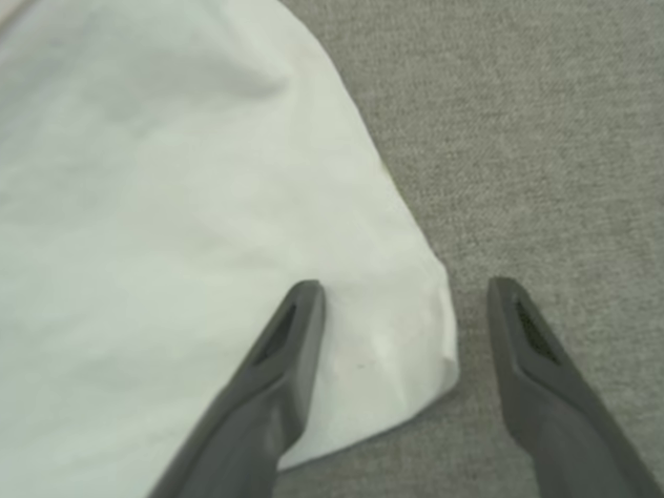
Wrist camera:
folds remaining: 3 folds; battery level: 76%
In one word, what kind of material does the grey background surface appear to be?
Fabric
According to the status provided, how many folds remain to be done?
There are 3 folds remaining.
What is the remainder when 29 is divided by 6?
The remainder is 5
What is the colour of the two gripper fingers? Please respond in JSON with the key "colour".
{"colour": "grey"}
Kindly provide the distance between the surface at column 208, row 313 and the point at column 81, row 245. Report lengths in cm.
My estimate is 2.9 cm.
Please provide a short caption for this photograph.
White fabric between gripper fingers
